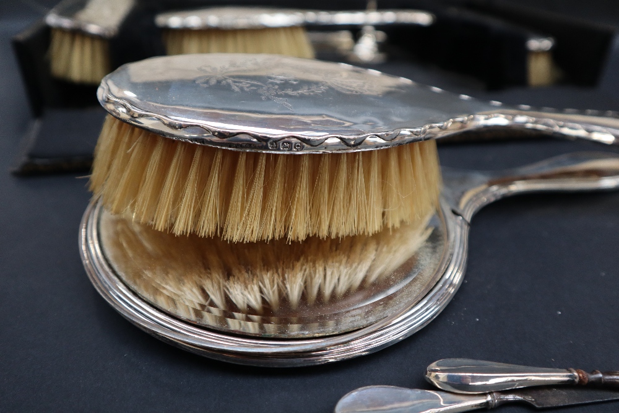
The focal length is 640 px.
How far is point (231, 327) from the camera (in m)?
0.237
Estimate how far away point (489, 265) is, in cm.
29.8
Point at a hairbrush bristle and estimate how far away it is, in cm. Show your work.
Pixel: (261, 187)
Endpoints: (90, 180), (437, 197)
Span in pixels = sqrt((437 - 90)^2 + (197 - 180)^2) = 347 px
Physical span: about 14.2 cm
Distance = focal length * physical span / span in pixels = 640 * 14.2 / 347 = 26.2 cm
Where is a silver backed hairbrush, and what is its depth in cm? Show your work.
Pixel: (266, 28)
Endpoints: (164, 33), (432, 18)
Span in pixels = sqrt((432 - 164)^2 + (33 - 18)^2) = 268 px
Physical span: about 19.0 cm
Distance = focal length * physical span / span in pixels = 640 * 19.0 / 268 = 45.4 cm
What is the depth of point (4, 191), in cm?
33.2
